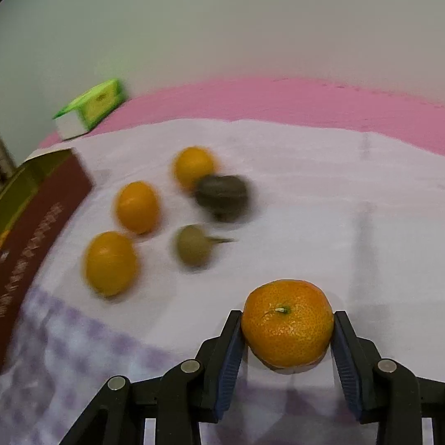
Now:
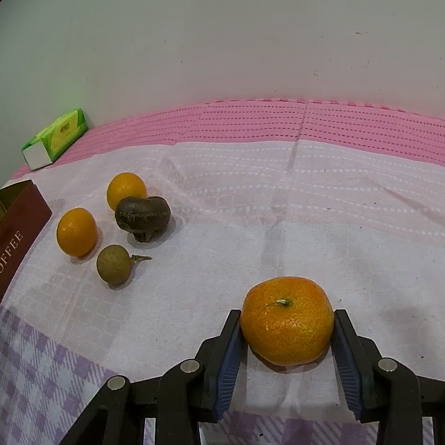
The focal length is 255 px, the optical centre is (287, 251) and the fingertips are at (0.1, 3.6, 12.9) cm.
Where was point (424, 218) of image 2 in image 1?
out of view
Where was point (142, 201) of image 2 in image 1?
[226, 179]
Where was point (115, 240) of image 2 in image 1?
[193, 218]
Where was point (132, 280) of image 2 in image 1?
[213, 263]
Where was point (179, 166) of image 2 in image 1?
[246, 144]
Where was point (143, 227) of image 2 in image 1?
[226, 207]
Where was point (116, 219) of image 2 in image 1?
[192, 196]
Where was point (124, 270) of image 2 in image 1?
[205, 253]
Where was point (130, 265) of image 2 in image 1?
[211, 246]
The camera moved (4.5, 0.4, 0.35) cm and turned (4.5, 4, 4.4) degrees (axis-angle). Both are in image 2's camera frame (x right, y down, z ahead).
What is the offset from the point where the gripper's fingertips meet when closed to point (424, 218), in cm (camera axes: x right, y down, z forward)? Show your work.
Same point in image 1: out of view, so can't triangulate
Depth ≈ 17.3 cm
Right of the camera ≈ 10.5 cm
Down from the camera ≈ -2.5 cm
Offset = (right, down, depth) - fingertips = (10.5, -2.5, 17.3) - (0.1, 3.6, 12.9) = (10.4, -6.1, 4.4) cm
Between the fingers? no
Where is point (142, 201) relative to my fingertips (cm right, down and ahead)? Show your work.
Same point in image 1: (226, 179)
Lens distortion: too large to triangulate
Depth ≈ 14.8 cm
Right of the camera ≈ -9.6 cm
Down from the camera ≈ -3.3 cm
Offset = (right, down, depth) - fingertips = (-9.6, -3.3, 14.8) - (0.1, 3.6, 12.9) = (-9.7, -6.9, 1.9) cm
Between the fingers? no
